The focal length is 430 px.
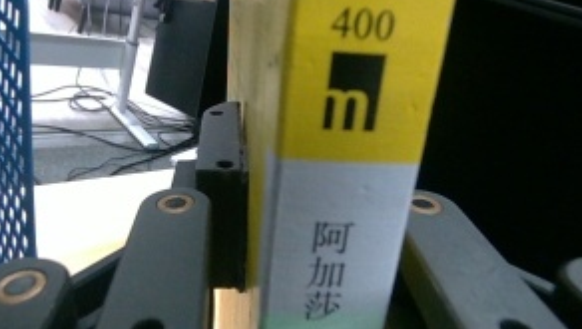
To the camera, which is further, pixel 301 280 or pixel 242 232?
pixel 242 232

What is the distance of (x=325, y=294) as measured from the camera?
6.4 cm

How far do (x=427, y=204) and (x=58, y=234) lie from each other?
0.463 m

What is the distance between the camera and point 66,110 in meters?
2.009

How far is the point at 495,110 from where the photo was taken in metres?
1.181

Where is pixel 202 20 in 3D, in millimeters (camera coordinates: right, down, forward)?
(-393, -634, 1857)

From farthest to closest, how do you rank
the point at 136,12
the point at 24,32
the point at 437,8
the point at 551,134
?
the point at 136,12 > the point at 551,134 > the point at 24,32 > the point at 437,8

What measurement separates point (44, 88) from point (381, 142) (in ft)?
8.126

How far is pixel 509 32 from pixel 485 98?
17.2cm

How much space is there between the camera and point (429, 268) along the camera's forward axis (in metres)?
0.066

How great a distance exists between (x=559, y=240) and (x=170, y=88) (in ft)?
5.646

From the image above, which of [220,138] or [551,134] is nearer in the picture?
[220,138]

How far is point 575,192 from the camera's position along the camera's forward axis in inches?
43.70

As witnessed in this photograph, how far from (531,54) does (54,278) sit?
1.248 meters

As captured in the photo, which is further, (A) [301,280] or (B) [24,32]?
(B) [24,32]

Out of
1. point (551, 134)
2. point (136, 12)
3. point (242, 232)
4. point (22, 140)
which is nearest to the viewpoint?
point (242, 232)

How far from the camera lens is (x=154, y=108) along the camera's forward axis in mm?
2319

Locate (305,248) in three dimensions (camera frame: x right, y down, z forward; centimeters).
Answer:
(0.2, 1.2, 6.1)

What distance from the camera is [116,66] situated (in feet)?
6.702

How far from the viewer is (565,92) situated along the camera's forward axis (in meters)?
1.080

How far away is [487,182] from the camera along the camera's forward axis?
1230 millimetres

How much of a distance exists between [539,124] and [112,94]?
2020mm

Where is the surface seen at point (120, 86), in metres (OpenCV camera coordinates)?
(-0.863, -0.392, 2.097)
